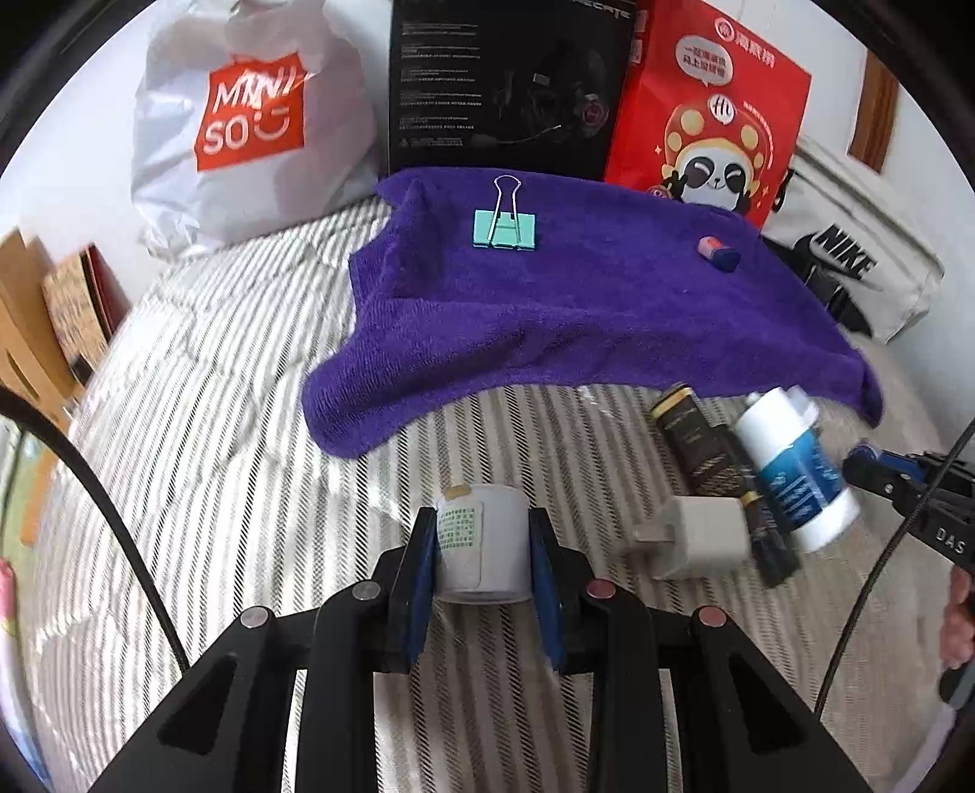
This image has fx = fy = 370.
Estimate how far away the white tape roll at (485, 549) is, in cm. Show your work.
Actual span ~ 2.5 cm
Edge pixels: (438, 544), (529, 544)
Apparent span = 529 - 438 = 91 px
Distance from the camera = focal length * actual span / apparent span = 370 * 2.5 / 91 = 10.2 cm
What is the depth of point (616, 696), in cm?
4.8
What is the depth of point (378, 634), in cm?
7.0
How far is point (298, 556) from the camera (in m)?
0.115
